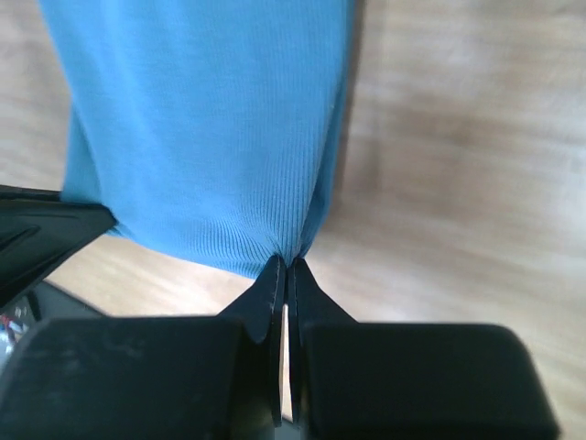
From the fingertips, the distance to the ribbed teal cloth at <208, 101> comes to 7.8 centimeters.
